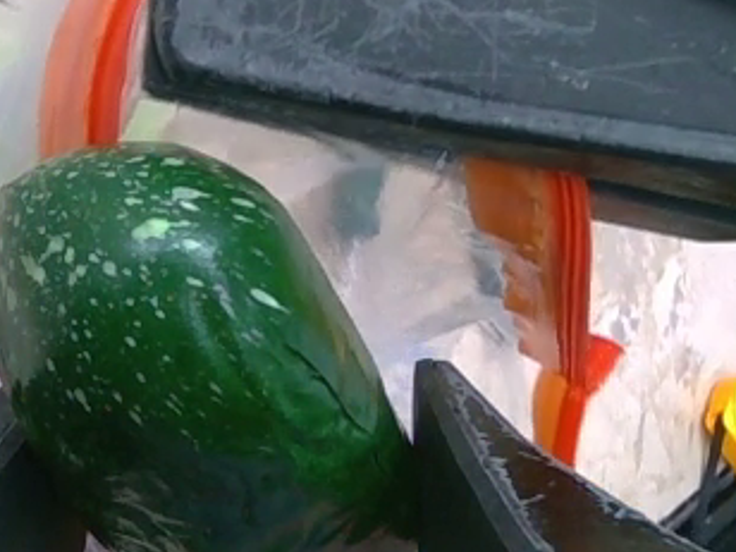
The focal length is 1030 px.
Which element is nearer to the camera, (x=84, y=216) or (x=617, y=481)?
(x=84, y=216)

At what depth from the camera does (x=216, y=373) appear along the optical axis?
10.3 centimetres

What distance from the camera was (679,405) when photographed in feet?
1.934

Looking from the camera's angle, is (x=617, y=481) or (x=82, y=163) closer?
(x=82, y=163)

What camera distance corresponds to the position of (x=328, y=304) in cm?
11.4

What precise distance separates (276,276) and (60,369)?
0.078 ft

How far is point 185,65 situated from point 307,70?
0.011 m

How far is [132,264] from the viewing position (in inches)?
4.05

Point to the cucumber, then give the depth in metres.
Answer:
(201,388), 0.103 metres

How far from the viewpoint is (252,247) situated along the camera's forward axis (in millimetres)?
107

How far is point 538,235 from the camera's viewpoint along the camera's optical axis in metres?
0.117

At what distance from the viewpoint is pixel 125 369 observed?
103 millimetres

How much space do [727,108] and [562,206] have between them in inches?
0.76

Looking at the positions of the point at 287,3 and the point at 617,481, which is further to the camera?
the point at 617,481

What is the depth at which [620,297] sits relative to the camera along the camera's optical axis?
572mm

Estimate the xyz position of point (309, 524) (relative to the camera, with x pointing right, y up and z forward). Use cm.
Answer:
(-0.6, -2.6, 11.2)

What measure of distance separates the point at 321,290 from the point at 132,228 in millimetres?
22

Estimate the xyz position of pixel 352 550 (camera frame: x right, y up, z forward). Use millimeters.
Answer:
(-2, -31, 119)
